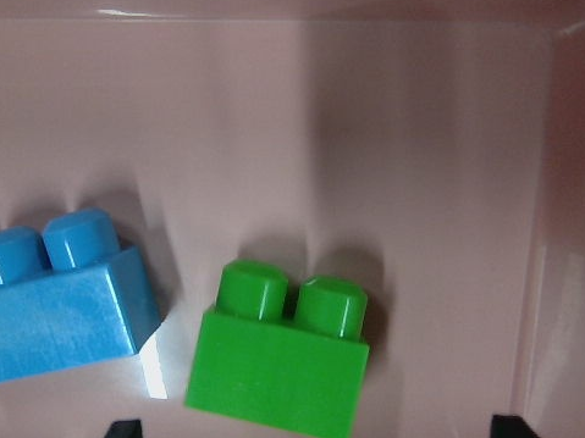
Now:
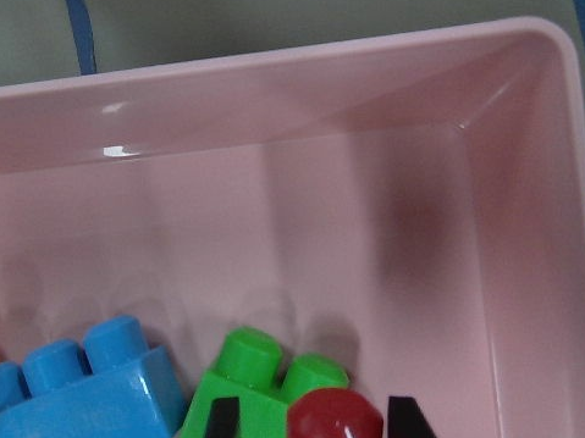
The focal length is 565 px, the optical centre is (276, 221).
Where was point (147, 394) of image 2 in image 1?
[114, 301]
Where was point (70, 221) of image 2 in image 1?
[38, 78]
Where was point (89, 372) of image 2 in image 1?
[49, 270]
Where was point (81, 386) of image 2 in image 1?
[38, 284]
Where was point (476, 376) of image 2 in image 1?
[500, 330]
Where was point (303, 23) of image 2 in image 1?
out of view
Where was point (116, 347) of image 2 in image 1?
[84, 245]
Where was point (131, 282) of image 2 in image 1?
[109, 165]
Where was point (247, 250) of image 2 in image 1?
[255, 147]
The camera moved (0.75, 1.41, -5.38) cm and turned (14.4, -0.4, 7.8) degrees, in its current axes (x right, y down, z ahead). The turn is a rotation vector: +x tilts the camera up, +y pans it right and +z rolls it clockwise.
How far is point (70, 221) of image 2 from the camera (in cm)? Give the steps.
Same point in image 1: (38, 78)
Lens distortion: small
Without the rotation = (38, 78) rotated by (-14.4, 0.4, -7.8) degrees = (41, 255)
Disparity in y = 255 - 221 = 34 px
Pixels from centre = 255 - 221 = 34 px
Depth = (focal length * move down - pixels from centre * move ahead) / disparity = (565 * 1.41 - 34 * (-5.38)) / 34 = (796.65 - (-182.92)) / 34 = 979.57 / 34 = 28.8 cm
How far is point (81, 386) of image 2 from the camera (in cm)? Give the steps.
Same point in image 1: (38, 284)
Lens distortion: small
Without the rotation = (38, 284) rotated by (-14.4, 0.4, -7.8) degrees = (48, 469)
Disparity in y = 469 - 386 = 83 px
Pixels from centre = 469 - 221 = 248 px
Depth = (focal length * move down - pixels from centre * move ahead) / disparity = (565 * 1.41 - 248 * (-5.38)) / 83 = (796.65 - (-1334.24)) / 83 = 2130.89 / 83 = 25.7 cm
